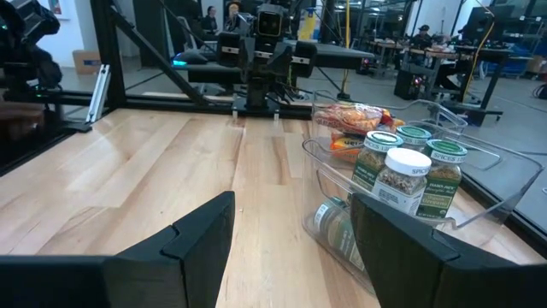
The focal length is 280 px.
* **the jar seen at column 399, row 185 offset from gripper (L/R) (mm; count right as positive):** 115
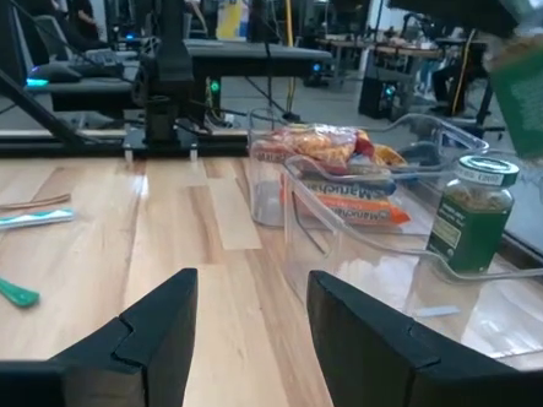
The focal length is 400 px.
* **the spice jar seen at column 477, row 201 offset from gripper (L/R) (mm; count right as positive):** 190
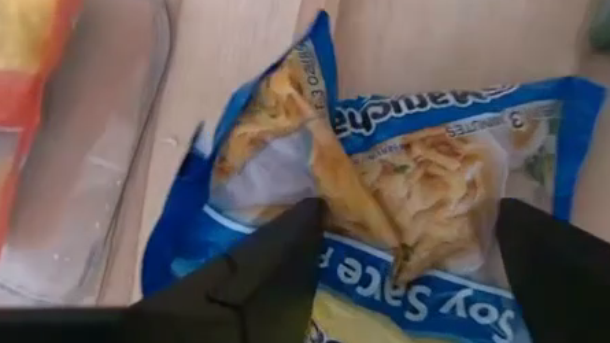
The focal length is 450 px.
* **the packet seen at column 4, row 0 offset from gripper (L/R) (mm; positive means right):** -116
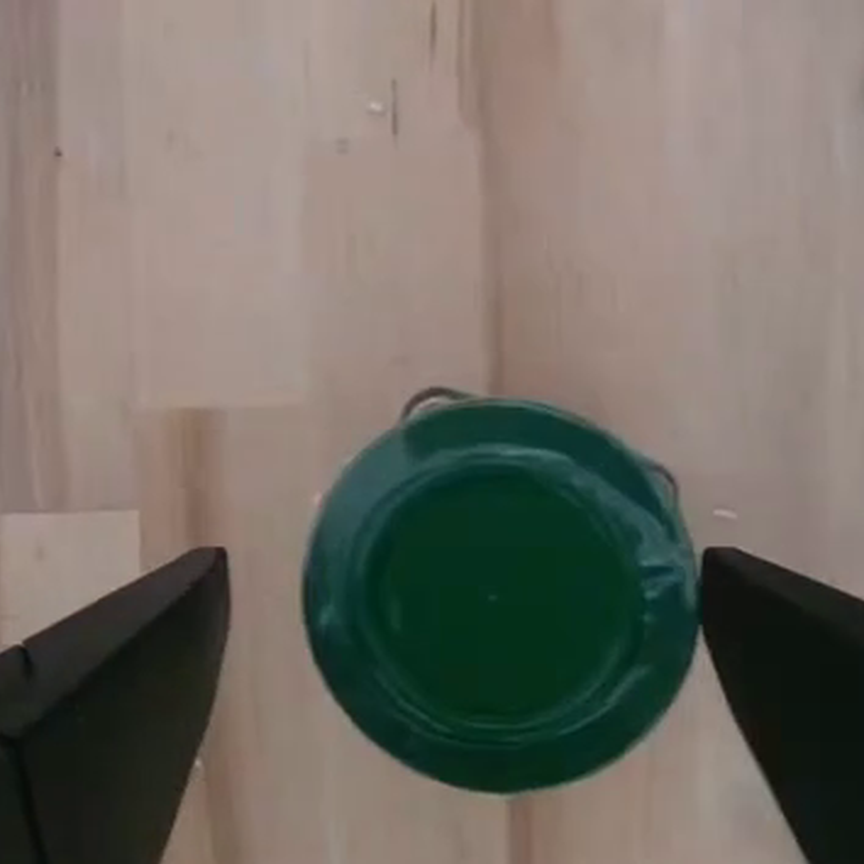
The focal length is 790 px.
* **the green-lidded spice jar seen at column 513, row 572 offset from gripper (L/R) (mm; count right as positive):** 3
